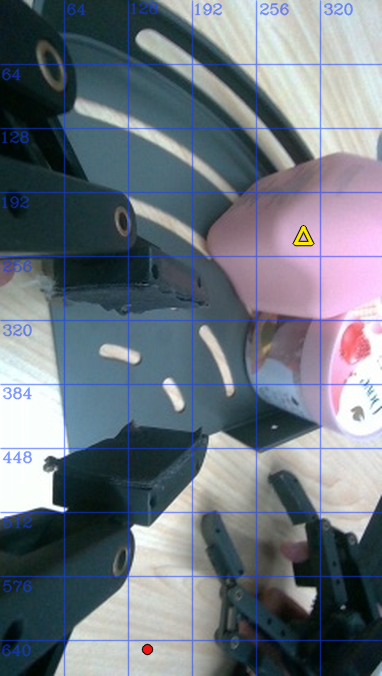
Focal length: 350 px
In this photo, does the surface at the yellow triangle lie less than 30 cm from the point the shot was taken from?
yes

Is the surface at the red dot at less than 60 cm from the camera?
yes

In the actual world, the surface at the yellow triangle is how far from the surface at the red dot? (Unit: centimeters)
It comes to 28.3 cm.

